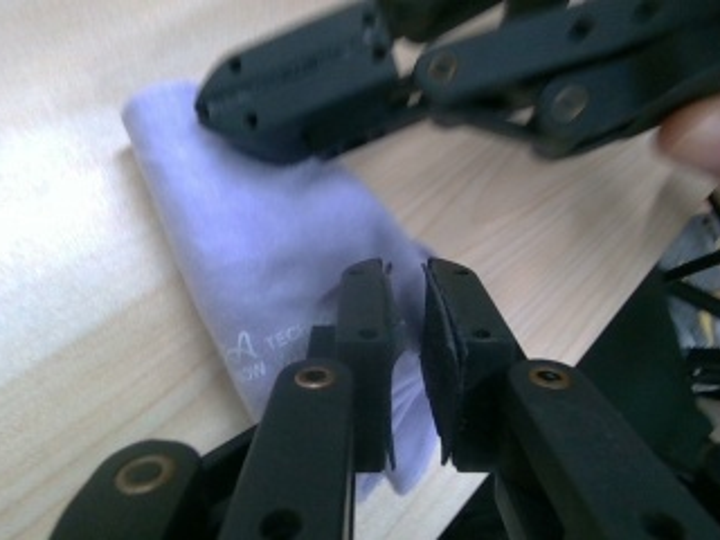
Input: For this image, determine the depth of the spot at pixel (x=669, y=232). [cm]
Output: 23.5
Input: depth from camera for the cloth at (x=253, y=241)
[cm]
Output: 8.9
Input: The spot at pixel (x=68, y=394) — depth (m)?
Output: 0.108
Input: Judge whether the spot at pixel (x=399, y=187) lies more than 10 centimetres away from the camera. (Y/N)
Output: Y
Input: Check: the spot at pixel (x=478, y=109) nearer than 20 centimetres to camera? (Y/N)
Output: Y
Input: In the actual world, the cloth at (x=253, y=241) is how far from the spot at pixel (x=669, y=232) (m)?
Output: 0.224
